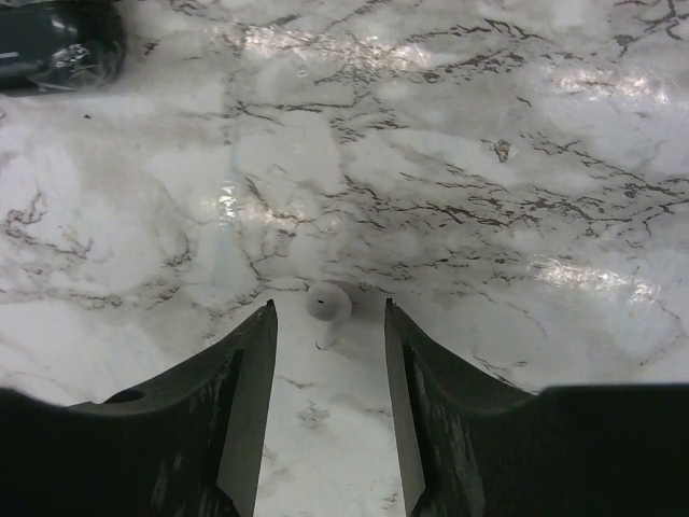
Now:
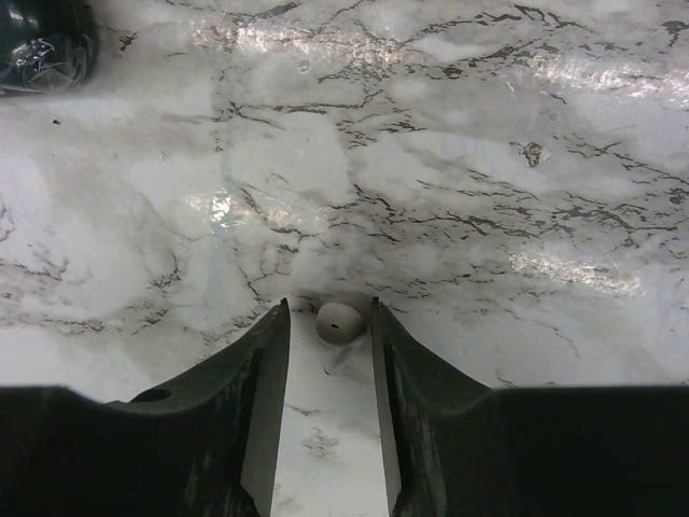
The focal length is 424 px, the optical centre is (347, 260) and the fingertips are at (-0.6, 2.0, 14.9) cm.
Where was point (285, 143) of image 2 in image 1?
[285, 138]
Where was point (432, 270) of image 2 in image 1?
[414, 255]
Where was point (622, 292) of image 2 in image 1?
[584, 278]
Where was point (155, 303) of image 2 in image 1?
[168, 281]
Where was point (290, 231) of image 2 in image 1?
[288, 216]
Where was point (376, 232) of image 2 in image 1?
[364, 219]
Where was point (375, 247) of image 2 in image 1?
[363, 232]
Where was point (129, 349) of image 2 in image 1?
[144, 323]
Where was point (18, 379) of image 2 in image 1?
[45, 350]
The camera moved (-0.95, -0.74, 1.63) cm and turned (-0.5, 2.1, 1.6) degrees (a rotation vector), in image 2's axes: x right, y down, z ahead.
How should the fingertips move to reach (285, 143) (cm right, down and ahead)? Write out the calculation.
Same point in image 1: (285, 138)
Lens distortion: small
With the camera's turn undone = (285, 138) rotated by (0.5, -2.1, -1.6) degrees = (265, 135)
Disparity in x = 265 - 285 = -20 px
Pixels from centre = 265 - 347 = -82 px
Depth = (focal length * move right - pixels from centre * move ahead) / disparity = (424 * (-0.95) - (-82) * 1.63) / (-20) = (-402.8 - (-133.66)) / (-20) = -269.14 / (-20) = 13.5 cm
Right of the camera = (x - centre x) * depth / focal length = (285 - 347) * 13.5 / 424 = -2.0 cm
Down from the camera = (y - centre y) * depth / focal length = (143 - 260) * 13.5 / 424 = -3.7 cm
Offset = (right, down, depth) - fingertips = (-2.0, -3.7, 13.5) - (-0.6, 2.0, 14.9) = (-1.4, -5.7, -1.4) cm
Between the fingers? no
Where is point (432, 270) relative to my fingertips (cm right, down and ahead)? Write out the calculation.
Same point in image 1: (414, 255)
Lens distortion: small
With the camera's turn undone = (414, 255) rotated by (0.5, -2.1, -1.6) degrees = (398, 250)
Disparity in x = 398 - 432 = -34 px
Pixels from centre = 398 - 347 = 51 px
Depth = (focal length * move right - pixels from centre * move ahead) / disparity = (424 * (-0.95) - 51 * 1.63) / (-34) = (-402.8 - 83.13) / (-34) = -485.93 / (-34) = 14.3 cm
Right of the camera = (x - centre x) * depth / focal length = (432 - 347) * 14.3 / 424 = 2.9 cm
Down from the camera = (y - centre y) * depth / focal length = (270 - 260) * 14.3 / 424 = 0.3 cm
Offset = (right, down, depth) - fingertips = (2.9, 0.3, 14.3) - (-0.6, 2.0, 14.9) = (3.5, -1.7, -0.6) cm
Between the fingers? maybe
